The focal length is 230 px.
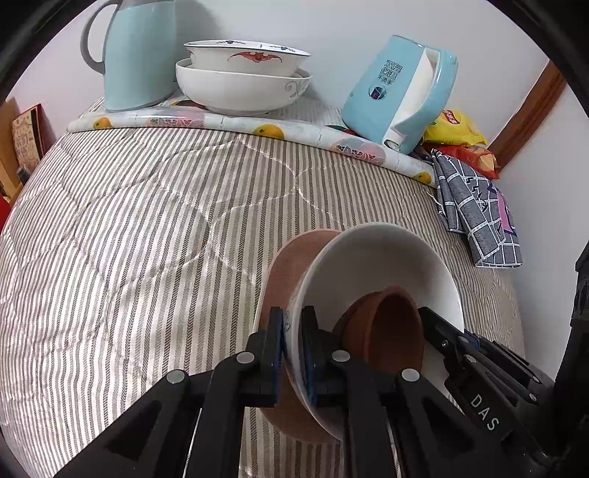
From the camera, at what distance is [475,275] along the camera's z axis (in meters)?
0.260

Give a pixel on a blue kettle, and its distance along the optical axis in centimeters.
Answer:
[401,92], 22.8 centimeters

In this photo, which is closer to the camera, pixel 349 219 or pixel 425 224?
pixel 349 219

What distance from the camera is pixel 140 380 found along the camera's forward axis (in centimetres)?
11.4

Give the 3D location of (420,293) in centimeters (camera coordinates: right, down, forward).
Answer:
(9.2, 2.7, 14.1)

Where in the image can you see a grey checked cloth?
(475, 210)

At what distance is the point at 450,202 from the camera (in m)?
0.273

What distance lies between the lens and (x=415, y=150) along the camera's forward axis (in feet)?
1.163

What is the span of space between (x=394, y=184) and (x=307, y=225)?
17.1cm

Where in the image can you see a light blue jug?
(136, 52)

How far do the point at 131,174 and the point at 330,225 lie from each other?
0.717 ft

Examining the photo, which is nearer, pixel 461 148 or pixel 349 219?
pixel 349 219

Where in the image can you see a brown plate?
(291, 257)

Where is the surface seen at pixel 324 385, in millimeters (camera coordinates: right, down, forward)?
(12, 45, 68)

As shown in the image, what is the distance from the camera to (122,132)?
208mm

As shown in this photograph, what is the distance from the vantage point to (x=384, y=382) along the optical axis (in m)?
0.068

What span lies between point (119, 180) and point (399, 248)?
26.6 cm

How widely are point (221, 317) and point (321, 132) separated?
0.241 m

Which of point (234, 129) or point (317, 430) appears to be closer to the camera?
point (317, 430)

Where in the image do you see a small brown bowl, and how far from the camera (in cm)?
[387,324], 12.5 cm

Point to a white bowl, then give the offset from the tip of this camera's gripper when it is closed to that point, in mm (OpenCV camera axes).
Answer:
(376, 257), offset (54, -33, 5)

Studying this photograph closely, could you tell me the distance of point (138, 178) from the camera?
18.6 cm

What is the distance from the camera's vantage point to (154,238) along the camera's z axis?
165mm
